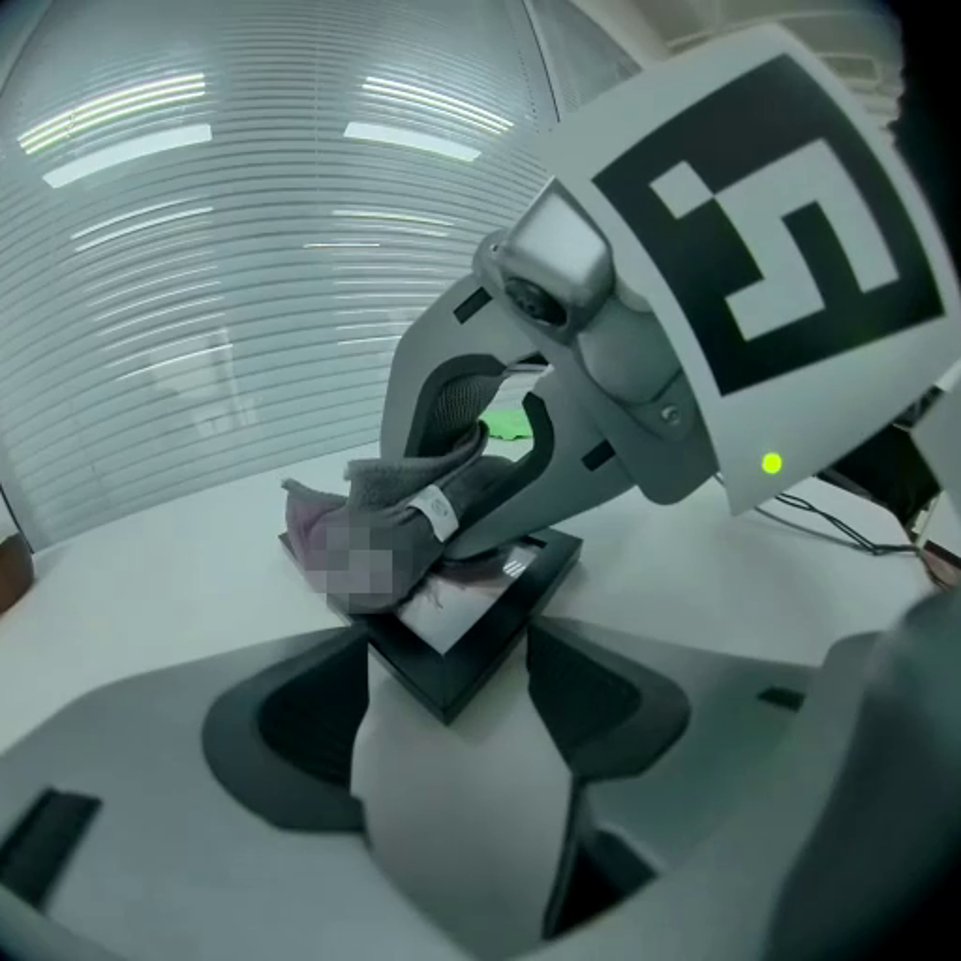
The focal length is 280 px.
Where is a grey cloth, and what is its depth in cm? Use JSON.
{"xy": [365, 545], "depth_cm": 11.4}
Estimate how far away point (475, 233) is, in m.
0.39
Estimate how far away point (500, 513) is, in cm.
12.8
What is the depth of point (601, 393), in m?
0.09
